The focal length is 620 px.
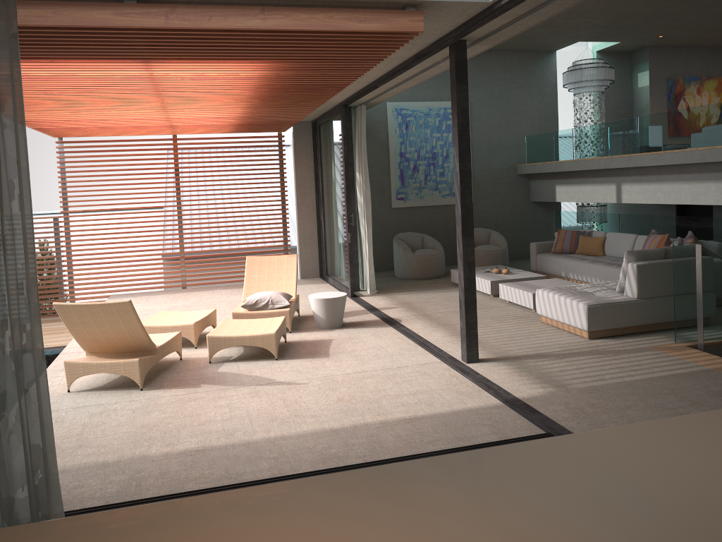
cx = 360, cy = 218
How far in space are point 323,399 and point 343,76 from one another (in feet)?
10.0

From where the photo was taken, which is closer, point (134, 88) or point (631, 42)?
point (134, 88)

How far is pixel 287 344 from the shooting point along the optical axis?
22.6ft

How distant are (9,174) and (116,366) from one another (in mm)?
2855

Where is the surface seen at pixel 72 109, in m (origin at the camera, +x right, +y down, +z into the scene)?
(-3.42, -1.30, 7.39)

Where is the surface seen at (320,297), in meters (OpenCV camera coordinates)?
(-0.49, 0.94, 7.48)

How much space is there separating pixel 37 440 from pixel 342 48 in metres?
3.35

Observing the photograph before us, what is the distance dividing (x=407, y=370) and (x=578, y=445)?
3983mm

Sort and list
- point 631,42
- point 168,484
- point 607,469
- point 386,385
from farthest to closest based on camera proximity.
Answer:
point 631,42
point 386,385
point 168,484
point 607,469

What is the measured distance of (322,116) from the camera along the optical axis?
10.7 m

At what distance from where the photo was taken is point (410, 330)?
7140mm

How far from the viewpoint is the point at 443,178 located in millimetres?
12435

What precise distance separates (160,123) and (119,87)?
3.26 meters

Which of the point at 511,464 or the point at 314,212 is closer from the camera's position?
the point at 511,464

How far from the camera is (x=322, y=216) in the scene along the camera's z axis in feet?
37.0

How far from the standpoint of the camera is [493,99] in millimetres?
12680

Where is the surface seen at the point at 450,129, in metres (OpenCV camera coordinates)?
(1.78, -1.78, 12.43)

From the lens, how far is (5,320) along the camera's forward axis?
3.10 meters

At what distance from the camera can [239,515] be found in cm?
150

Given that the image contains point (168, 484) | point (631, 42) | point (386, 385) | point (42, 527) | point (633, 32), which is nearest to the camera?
point (42, 527)

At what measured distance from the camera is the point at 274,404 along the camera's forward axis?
4.95m

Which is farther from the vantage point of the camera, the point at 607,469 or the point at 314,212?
the point at 314,212

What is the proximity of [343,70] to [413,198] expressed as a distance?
262 inches
